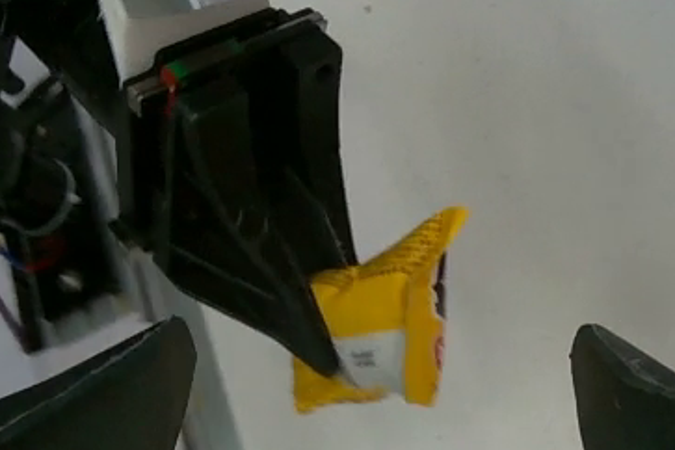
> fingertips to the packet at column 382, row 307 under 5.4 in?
yes
